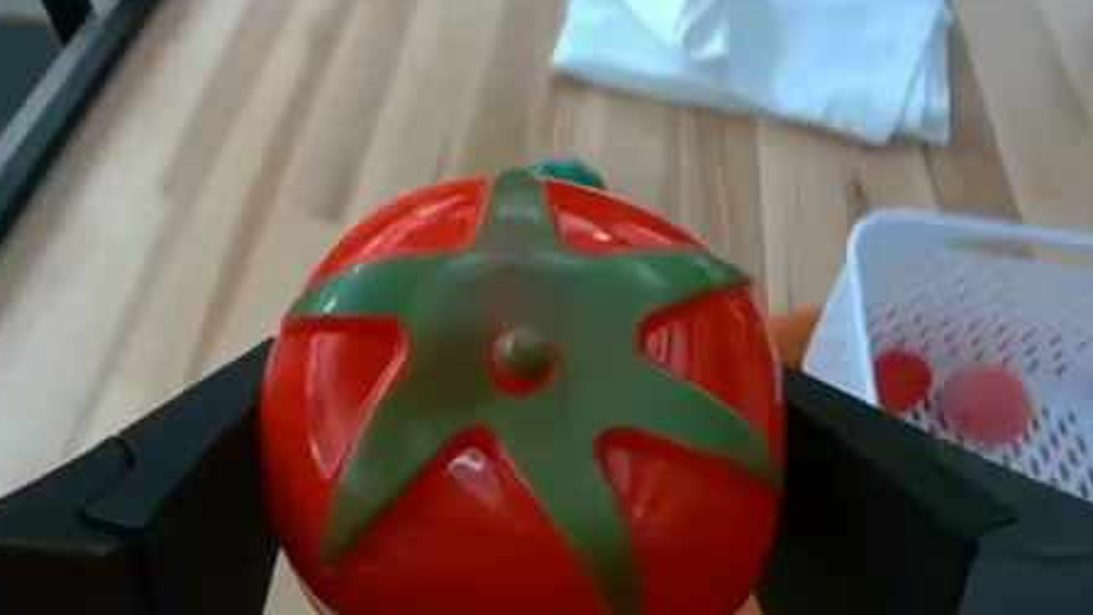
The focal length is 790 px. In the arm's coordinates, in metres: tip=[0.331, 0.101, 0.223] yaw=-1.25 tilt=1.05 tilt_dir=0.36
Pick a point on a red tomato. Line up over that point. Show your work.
Red tomato: pixel (523, 435)
Where the gripper would land: (514, 379)
Gap right in the picture ≈ -0.001 m
Gap up in the picture ≈ -0.023 m
Picture right, in the arm's axes = (cos(yaw), sin(yaw)) = (cos(-1.25), sin(-1.25)) = (0.315, -0.949)
Picture up, in the arm's axes = (-sin(yaw), cos(yaw)) = (0.949, 0.315)
Move = gap right × picture right + gap up × picture up = -0.001 × (0.315, -0.949) + (-0.023) × (0.949, 0.315) = (-0.022, -0.006) m
Target = tip + move = (0.331, 0.101) + (-0.022, -0.006) = (0.309, 0.095) m
Distance to move = √((-0.022)² + (-0.006)²) = 0.023 m
Already lined up (within 0.02 m)? 0.023 ≥ 0.02, so no
